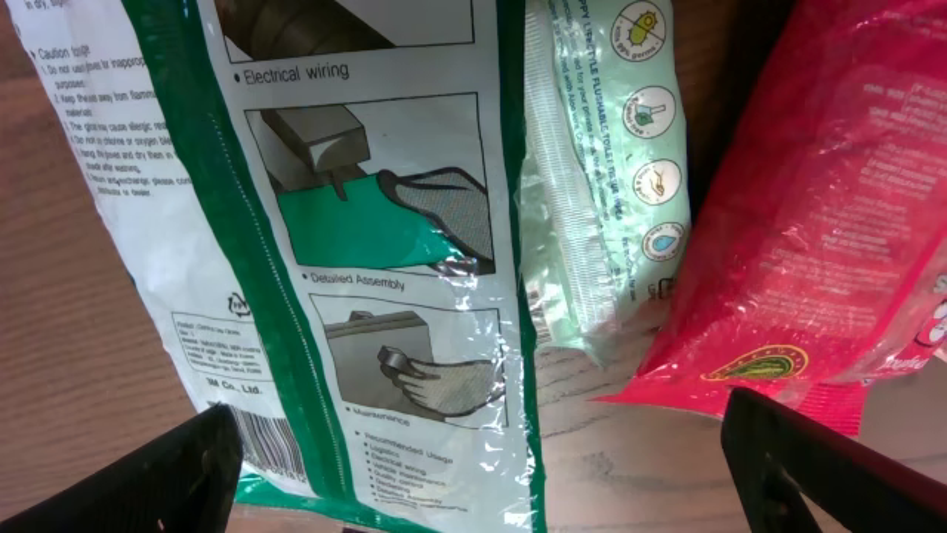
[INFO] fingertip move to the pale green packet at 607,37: 1.3 inches right, 2.9 inches up, 2.1 inches forward
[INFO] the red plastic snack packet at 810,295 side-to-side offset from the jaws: 3.5 inches right
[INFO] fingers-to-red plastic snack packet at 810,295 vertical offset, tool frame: 0.5 inches up
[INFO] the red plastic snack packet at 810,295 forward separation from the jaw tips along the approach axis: 1.5 inches
